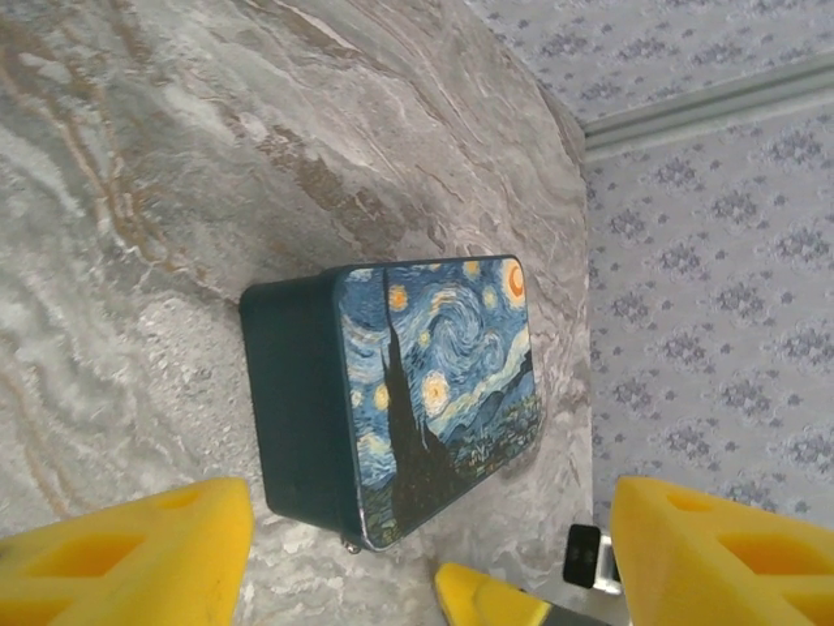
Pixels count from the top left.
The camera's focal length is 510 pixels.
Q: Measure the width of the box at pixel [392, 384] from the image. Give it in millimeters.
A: roughly 127 millimeters
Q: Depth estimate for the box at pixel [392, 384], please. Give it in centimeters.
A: roughly 24 centimeters
